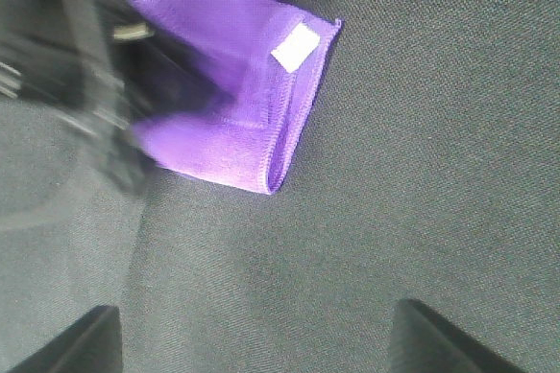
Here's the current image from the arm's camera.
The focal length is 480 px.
How far is the fingertip position from the small white tag seen at column 303, row 40 (centimeters)? Roughly is fine. -> about 23 centimeters
